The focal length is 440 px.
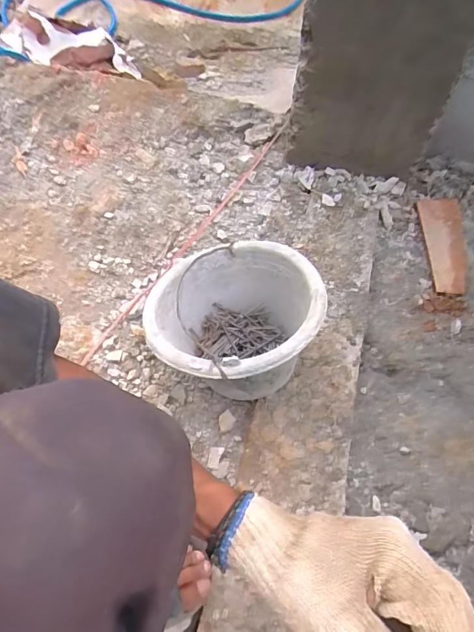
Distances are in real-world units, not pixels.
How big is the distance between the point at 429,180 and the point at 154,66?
3.285 ft

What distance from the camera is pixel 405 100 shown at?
817 mm

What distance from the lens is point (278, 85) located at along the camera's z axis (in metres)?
1.33

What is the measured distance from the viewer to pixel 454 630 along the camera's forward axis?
0.747ft

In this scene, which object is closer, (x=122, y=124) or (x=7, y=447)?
(x=7, y=447)

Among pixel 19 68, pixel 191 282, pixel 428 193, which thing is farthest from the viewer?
pixel 19 68

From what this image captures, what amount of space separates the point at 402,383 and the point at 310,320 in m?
0.27

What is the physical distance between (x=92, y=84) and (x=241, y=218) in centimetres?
57.8

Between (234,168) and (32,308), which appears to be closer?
(32,308)

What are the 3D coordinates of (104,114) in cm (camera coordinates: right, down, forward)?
(-33.5, -50.9, 110.7)

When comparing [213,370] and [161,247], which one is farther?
[161,247]

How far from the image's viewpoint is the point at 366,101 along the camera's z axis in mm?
845

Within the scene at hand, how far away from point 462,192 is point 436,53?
1.159ft

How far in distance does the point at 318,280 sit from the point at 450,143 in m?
0.60

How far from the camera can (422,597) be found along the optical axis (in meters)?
0.23

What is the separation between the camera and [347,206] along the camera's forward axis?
956mm

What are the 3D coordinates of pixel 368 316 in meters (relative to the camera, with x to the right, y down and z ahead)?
(0.241, 0.002, 0.803)

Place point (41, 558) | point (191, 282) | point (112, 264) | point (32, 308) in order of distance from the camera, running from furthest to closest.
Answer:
point (112, 264), point (191, 282), point (32, 308), point (41, 558)

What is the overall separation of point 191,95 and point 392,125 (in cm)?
55.6

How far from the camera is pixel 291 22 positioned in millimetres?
1659

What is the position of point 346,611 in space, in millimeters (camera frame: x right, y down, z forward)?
(61, 165, 245)

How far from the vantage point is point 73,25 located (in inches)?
55.66

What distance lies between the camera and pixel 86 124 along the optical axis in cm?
109.7
